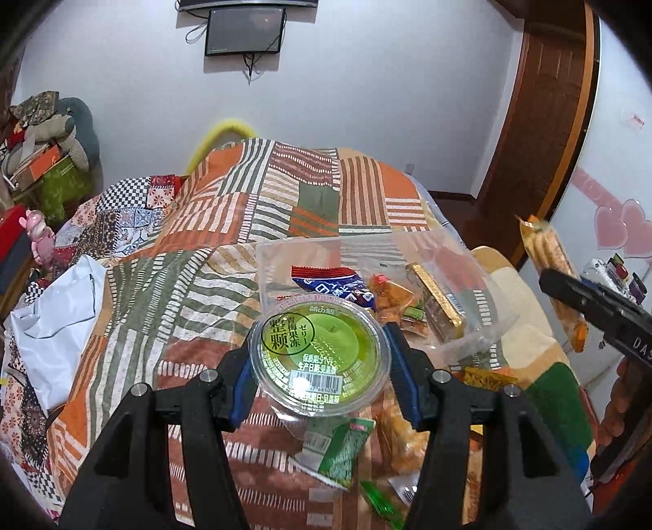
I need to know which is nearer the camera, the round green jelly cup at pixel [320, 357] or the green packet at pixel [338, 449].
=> The round green jelly cup.
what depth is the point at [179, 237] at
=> Roughly 40.7cm.
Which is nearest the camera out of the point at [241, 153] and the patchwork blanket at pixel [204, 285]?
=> The patchwork blanket at pixel [204, 285].
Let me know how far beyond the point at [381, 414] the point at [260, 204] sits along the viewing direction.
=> Roughly 29.0cm.
